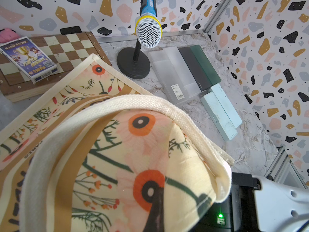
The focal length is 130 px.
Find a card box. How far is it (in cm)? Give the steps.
Location: (28, 58)
Edge pixels: (18, 69), (39, 48)
Size in pixels = sqrt((39 - 18)^2 + (69 - 48)^2) = 30 px
Actual size: about 6.2 cm
Depth = focal length * actual size / size in pixels = 130 * 6.2 / 30 = 26.9 cm
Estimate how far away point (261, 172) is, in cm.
55.7
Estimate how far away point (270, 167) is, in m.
0.595
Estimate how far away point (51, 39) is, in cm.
33.7
